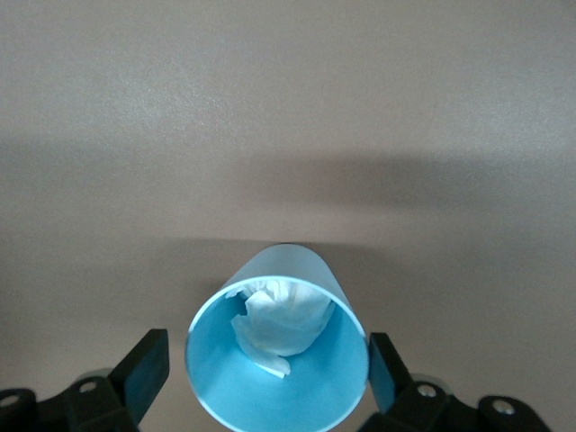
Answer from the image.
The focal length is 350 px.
### closer one? the spot at column 442, row 138 / the spot at column 457, row 410
The spot at column 457, row 410 is in front.

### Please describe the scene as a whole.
A plain greyish-beige surface with soft shadows and faint reflections fills most of the view. Near the bottom, a light blue cup holding a crumpled white material sits between two black gripper fingers, its open end facing the camera. No other objects are visible on the surface.

### Say the depth of the tissue-stuffed cup @ column 278, row 351.
I'd estimate 19.2 cm.

### Give an estimate of the distance between the spot at column 457, row 410 and the spot at column 404, row 408.
It comes to 2.0 cm.

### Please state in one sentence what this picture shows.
A light blue cup with a crumpled white tissue-like item inside it is positioned between two black gripper fingers, against a plain greyish-beige surface.

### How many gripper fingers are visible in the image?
Two gripper fingers.

